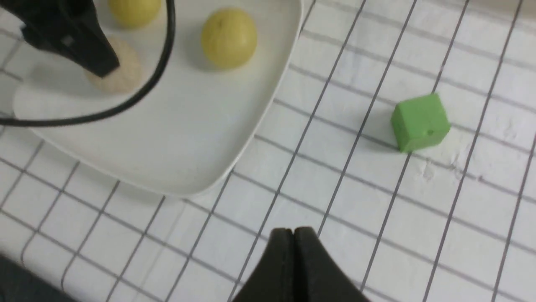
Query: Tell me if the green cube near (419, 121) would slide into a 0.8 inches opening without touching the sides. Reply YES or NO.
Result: NO
